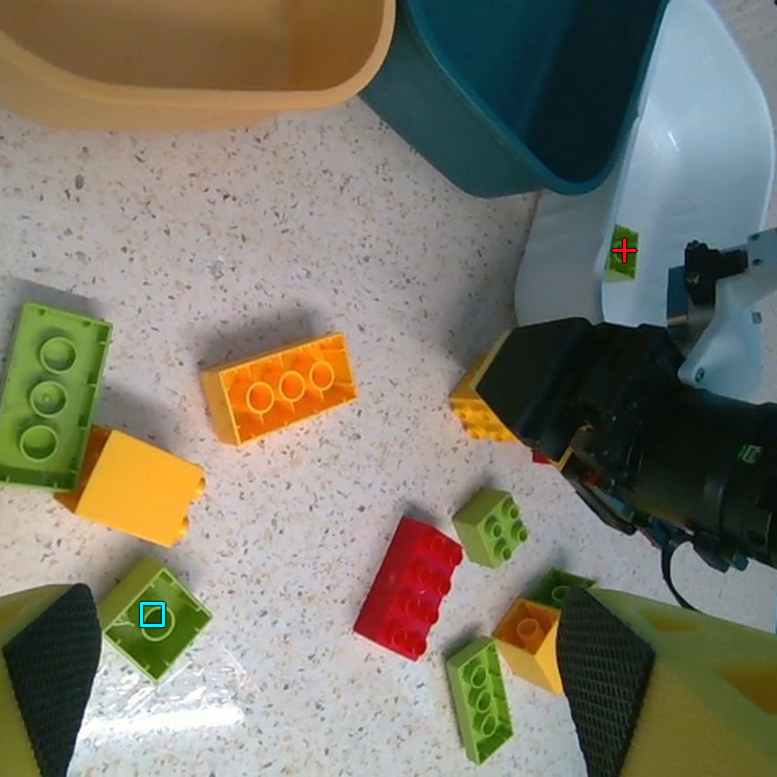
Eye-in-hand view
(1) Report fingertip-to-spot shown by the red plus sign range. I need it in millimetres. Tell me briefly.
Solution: 409 millimeters.
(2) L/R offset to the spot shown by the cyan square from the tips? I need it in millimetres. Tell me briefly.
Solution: Something like 66 millimeters left.
